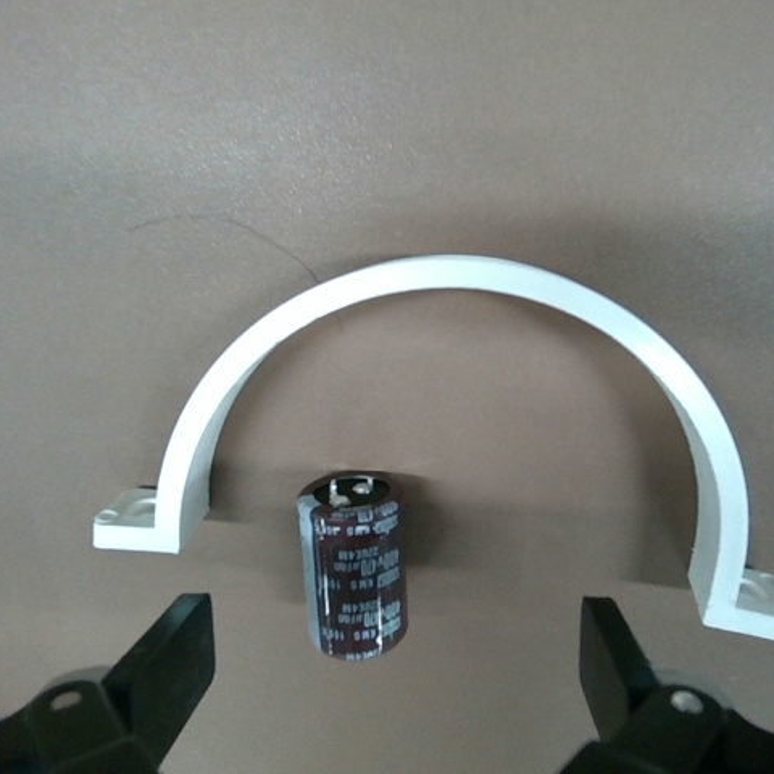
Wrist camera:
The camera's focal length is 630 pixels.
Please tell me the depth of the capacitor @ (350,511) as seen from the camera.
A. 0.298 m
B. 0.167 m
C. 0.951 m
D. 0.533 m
B. 0.167 m
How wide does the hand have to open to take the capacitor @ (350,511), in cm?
2.8 cm.
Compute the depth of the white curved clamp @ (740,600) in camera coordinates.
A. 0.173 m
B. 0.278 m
A. 0.173 m
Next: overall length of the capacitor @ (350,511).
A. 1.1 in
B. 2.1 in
B. 2.1 in
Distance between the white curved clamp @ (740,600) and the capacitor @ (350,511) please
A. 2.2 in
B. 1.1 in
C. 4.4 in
C. 4.4 in
